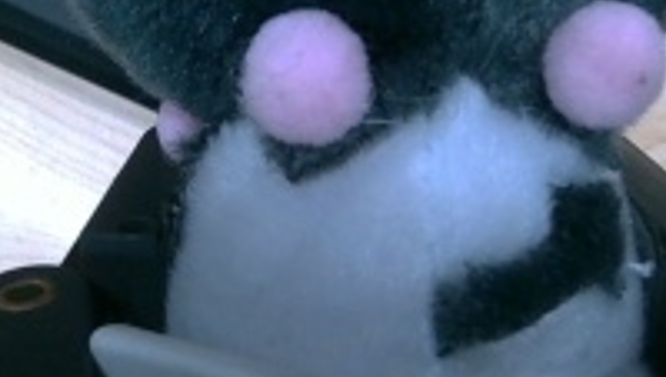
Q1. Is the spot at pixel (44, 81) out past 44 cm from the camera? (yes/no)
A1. No.

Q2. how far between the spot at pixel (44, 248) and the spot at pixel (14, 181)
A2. 3.0 cm.

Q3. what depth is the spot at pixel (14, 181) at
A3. 29.6 cm.

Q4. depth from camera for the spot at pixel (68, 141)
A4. 29.2 cm.

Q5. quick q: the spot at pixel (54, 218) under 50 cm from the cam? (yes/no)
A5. Yes.

